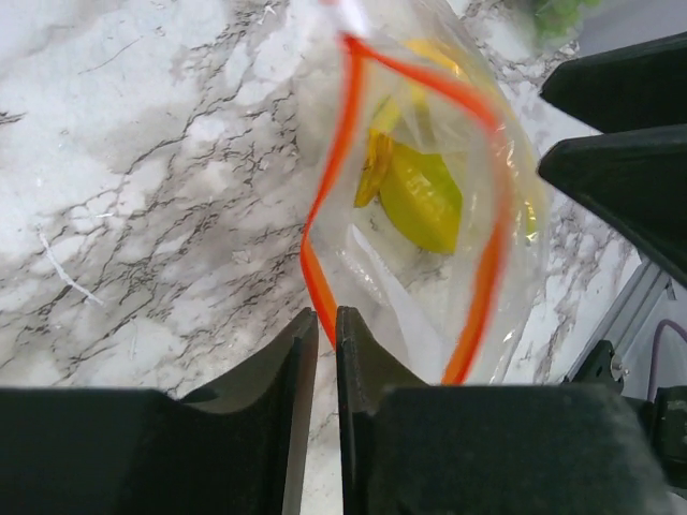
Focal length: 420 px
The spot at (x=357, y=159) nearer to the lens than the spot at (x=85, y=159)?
no

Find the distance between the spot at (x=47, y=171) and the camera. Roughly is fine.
18 centimetres

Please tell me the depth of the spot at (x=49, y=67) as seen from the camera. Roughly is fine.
19 centimetres

